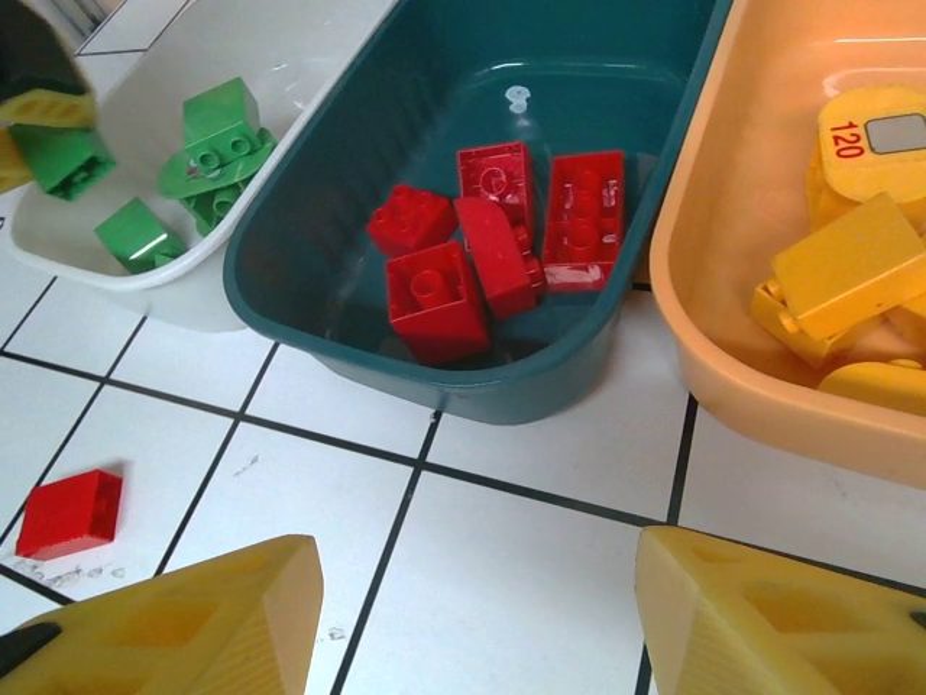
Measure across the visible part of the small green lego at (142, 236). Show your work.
True span: about 3.2 cm
Opposite edges: (119, 260), (158, 221)
Apparent span = sqrt((158 - 119)^2 + (260 - 221)^2) = 55 px
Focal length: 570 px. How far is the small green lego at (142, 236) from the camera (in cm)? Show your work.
Distance = focal length * true span / apparent span = 570 * 3.2 / 55 = 33.2 cm
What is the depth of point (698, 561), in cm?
7.6
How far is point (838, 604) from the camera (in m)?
0.066
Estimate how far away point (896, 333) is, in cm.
20.3
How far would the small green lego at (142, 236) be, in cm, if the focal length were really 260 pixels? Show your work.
Distance = focal length * true span / apparent span = 260 * 3.2 / 55 = 15.1 cm
